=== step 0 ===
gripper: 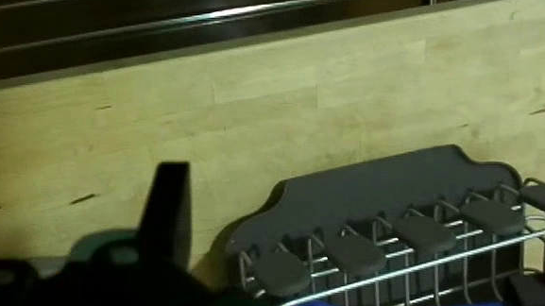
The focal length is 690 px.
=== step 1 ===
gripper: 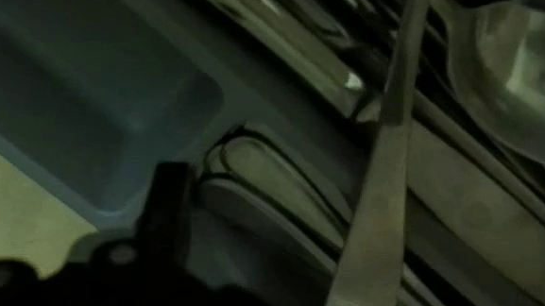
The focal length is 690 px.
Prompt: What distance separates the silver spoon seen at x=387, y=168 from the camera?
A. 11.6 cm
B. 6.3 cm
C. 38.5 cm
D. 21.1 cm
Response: D.

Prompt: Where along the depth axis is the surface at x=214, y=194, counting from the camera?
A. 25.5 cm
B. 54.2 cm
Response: A.

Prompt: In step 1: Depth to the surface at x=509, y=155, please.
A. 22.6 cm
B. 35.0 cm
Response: A.

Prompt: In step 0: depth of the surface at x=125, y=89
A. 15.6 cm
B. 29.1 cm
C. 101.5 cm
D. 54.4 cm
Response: D.

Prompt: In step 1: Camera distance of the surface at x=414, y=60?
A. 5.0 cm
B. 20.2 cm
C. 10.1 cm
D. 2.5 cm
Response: B.

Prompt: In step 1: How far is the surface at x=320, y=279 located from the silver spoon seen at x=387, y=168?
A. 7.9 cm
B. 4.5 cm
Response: A.

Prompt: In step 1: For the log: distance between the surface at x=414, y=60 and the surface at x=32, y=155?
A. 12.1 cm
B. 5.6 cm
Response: A.

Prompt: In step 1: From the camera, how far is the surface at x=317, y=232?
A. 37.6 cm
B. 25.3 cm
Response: B.

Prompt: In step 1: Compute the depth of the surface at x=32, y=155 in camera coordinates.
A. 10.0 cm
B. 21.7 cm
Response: B.

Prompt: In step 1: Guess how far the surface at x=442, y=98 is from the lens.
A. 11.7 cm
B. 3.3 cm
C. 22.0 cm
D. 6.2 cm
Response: C.

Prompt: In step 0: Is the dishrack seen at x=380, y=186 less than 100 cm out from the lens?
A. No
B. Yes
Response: B.

